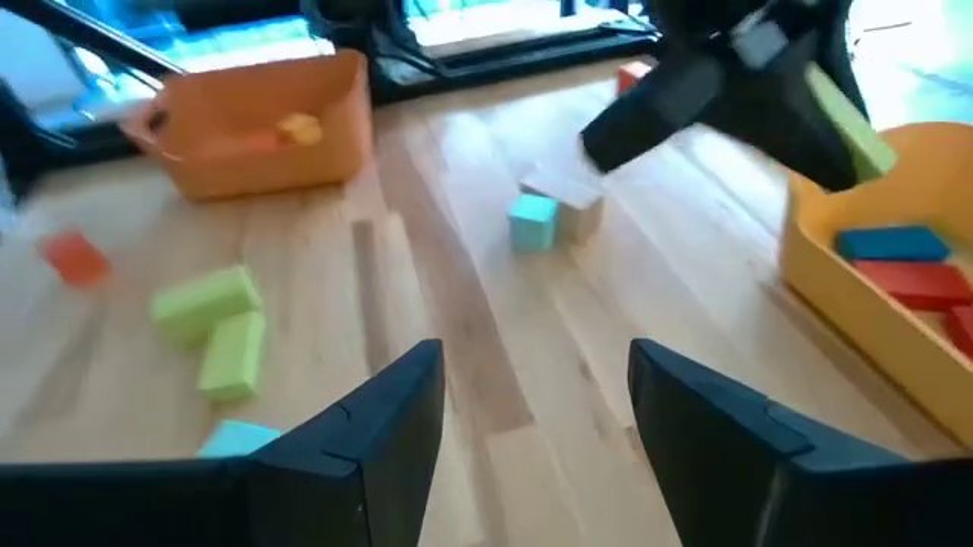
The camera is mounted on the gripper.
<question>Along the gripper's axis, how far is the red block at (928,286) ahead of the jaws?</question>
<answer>18.7 centimetres</answer>
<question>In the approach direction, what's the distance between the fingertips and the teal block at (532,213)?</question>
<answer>26.2 centimetres</answer>
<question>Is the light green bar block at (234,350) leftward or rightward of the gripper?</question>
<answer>left</answer>
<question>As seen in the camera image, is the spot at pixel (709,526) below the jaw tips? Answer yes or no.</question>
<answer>yes</answer>
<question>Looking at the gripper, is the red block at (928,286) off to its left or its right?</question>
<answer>right</answer>
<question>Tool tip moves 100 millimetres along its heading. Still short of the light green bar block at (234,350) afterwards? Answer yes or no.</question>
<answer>yes</answer>
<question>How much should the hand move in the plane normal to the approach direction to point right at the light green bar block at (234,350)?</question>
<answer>left by 17.7 centimetres / down by 9.9 centimetres</answer>
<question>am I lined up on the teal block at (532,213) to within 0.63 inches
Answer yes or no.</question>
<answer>no</answer>
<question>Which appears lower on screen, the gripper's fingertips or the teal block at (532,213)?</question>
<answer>the gripper's fingertips</answer>
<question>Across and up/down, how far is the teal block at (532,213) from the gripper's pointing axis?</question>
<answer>right by 1.6 centimetres / down by 3.0 centimetres</answer>
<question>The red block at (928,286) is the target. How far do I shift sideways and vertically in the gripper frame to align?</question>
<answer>right by 25.7 centimetres / down by 5.8 centimetres</answer>
